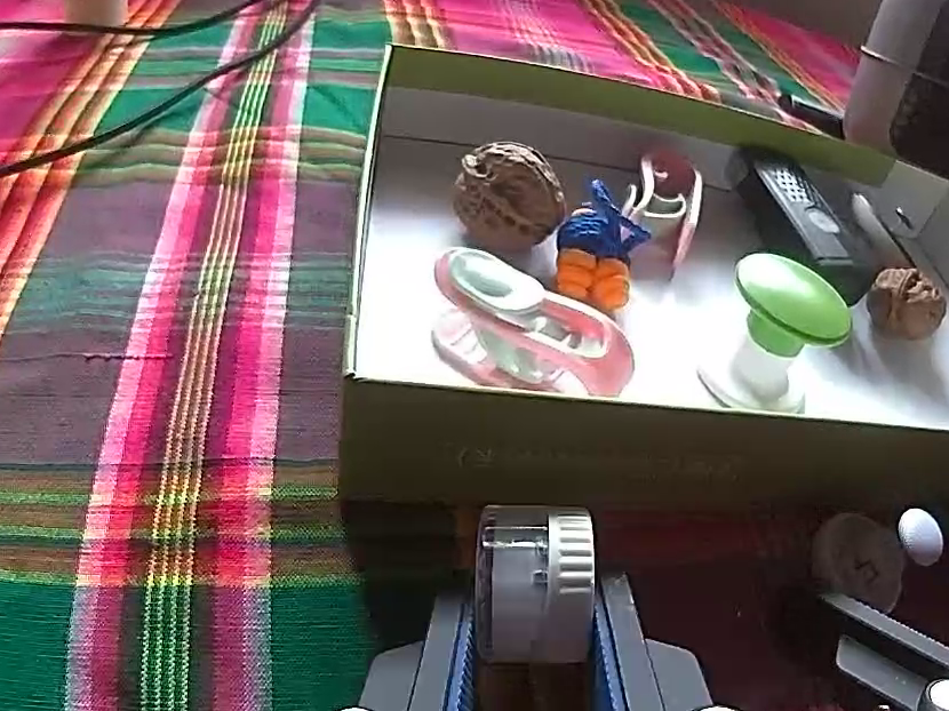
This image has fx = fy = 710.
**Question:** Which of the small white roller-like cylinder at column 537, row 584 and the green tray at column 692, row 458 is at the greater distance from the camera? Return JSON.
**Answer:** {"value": "green tray"}

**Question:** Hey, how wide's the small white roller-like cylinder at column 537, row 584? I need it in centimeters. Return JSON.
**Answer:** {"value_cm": 1.9}

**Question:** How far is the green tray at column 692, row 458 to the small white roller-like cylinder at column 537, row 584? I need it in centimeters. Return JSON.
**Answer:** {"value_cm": 4.5}

